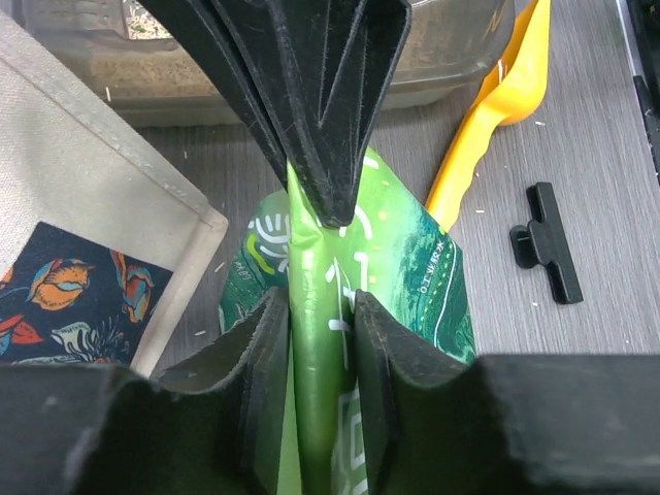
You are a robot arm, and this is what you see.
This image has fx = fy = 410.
Input: If a spotlight sweeping sideways lit the green pouch first and then the black clip, which way was it moving, right or left?
Output: Right.
Input: If the image were wrongly displayed as its mirror image, which way would one look from the green pouch to find the black clip, left or right?
Output: Left.
Input: If a lamp at the camera lit two equally pale objects, which would get more light, the green pouch or the black clip?
Output: The green pouch.
